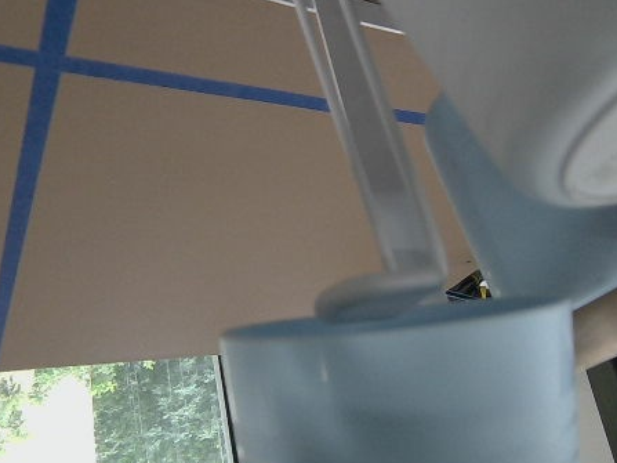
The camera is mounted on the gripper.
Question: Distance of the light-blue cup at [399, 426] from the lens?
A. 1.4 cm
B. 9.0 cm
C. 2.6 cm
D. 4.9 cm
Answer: B

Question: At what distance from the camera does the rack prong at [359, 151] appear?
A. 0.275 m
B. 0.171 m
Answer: B

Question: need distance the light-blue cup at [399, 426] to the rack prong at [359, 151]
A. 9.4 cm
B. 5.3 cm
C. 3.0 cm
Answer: A

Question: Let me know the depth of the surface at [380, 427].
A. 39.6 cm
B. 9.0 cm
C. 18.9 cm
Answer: B

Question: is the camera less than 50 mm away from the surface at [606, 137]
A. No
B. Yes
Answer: A

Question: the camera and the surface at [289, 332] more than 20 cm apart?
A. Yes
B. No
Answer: B

